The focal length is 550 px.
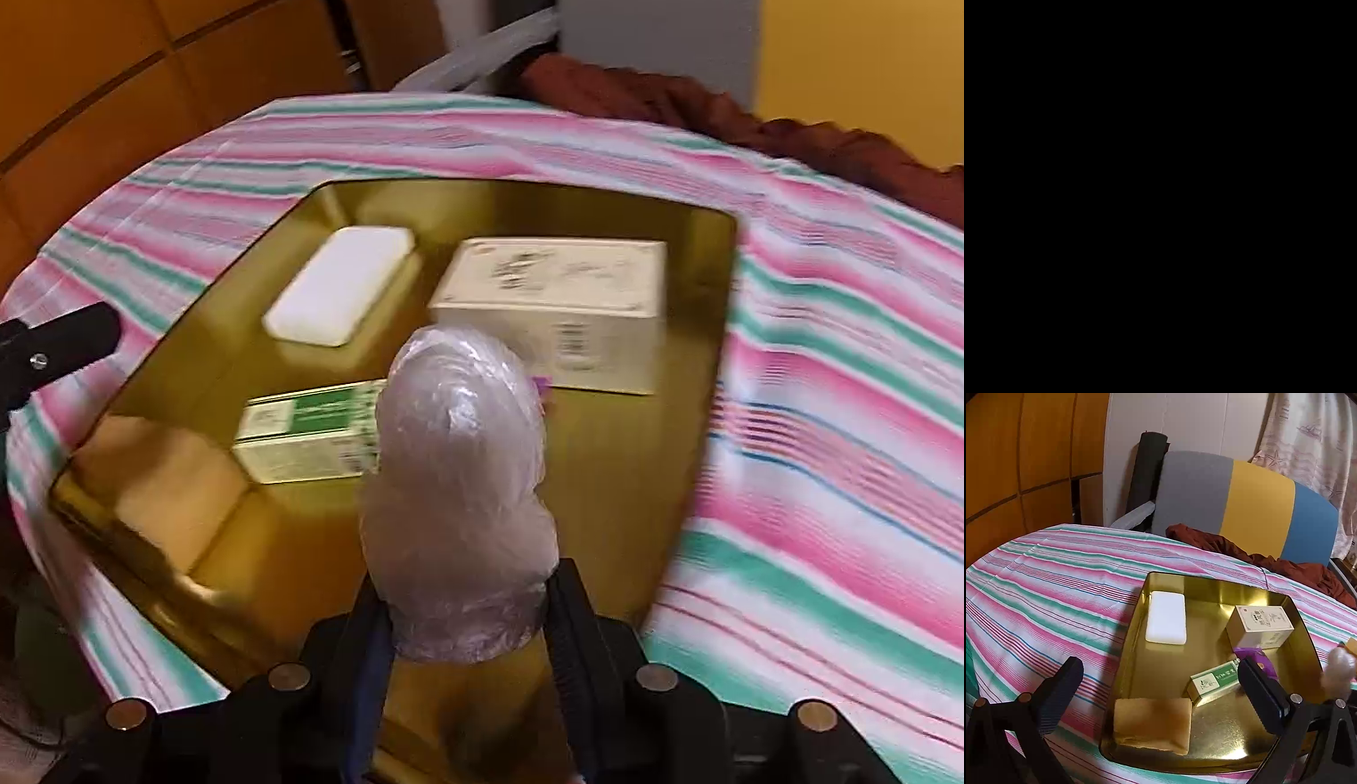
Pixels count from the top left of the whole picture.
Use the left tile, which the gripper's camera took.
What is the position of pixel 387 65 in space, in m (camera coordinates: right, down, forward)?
(-0.223, -0.802, 1.156)

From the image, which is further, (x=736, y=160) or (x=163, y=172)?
(x=163, y=172)

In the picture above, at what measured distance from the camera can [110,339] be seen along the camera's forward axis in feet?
0.51

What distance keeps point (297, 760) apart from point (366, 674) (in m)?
0.02

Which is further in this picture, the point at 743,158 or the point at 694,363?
the point at 743,158

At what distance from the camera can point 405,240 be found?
0.35 metres

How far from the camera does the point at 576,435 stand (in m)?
0.24

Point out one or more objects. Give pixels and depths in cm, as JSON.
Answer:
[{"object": "shiny gold metal tray", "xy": [695, 375], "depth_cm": 25.2}]

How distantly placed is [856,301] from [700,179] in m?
0.15

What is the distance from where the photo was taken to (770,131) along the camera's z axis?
39.9cm

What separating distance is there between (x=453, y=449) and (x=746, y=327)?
239 millimetres

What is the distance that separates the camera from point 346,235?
361 millimetres

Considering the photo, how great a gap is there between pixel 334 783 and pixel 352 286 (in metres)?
0.29

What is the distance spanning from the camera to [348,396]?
0.24m

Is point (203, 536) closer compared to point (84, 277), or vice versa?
point (203, 536)

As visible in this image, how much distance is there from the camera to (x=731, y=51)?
706 millimetres

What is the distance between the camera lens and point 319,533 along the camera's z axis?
0.23 meters

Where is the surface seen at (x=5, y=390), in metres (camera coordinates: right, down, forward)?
(-0.128, -0.003, 0.106)
